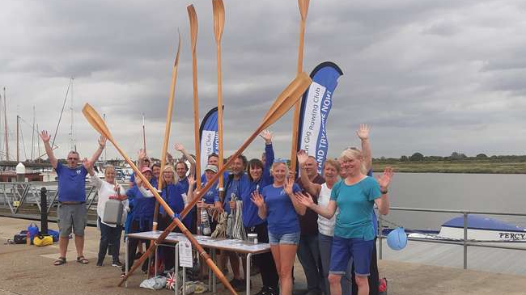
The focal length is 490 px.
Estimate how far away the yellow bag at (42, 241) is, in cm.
936.7
